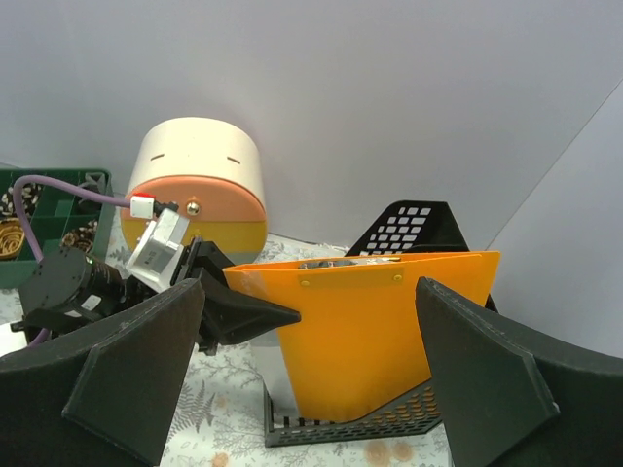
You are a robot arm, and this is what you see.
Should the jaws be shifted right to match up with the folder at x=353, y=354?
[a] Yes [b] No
[a] Yes
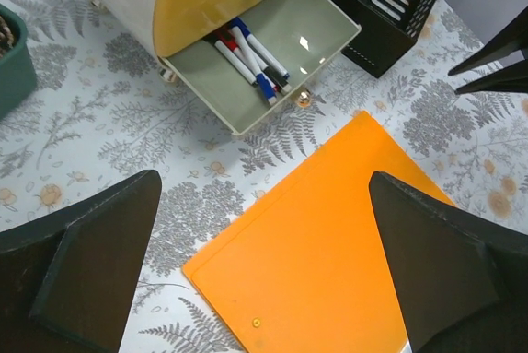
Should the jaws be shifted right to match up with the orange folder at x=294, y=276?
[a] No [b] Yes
[b] Yes
